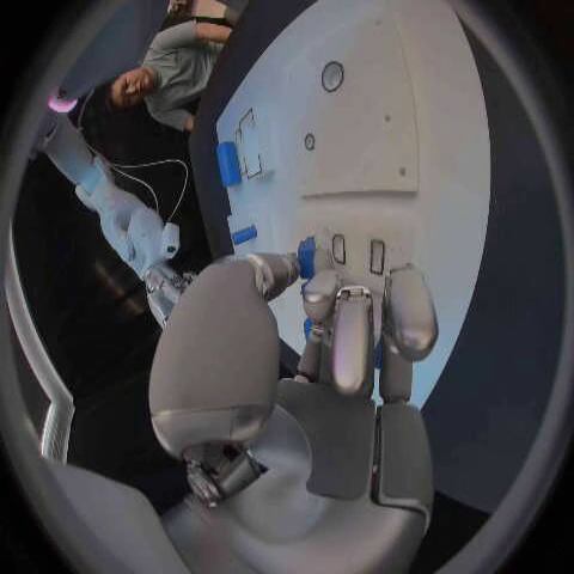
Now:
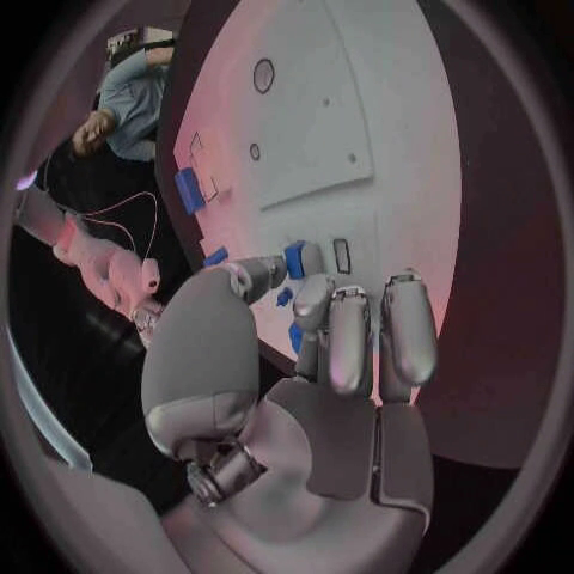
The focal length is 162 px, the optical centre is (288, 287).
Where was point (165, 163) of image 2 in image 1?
[203, 135]
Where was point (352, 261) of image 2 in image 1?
[385, 263]
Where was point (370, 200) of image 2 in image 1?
[409, 212]
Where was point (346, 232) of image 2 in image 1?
[384, 235]
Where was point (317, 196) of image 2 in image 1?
[362, 198]
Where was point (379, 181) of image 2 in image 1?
[421, 197]
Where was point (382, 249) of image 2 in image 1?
[413, 259]
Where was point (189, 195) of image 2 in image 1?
[227, 168]
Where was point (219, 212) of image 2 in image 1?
[255, 191]
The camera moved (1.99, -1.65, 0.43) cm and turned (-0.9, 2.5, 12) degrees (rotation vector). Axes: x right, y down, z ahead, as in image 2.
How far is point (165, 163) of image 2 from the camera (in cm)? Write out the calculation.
Same point in image 1: (203, 135)
Lens distortion: too large to triangulate
Depth ~ 31.2 cm
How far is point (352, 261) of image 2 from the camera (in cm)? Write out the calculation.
Same point in image 1: (385, 263)
Lens distortion: too large to triangulate
Depth ~ 11.3 cm
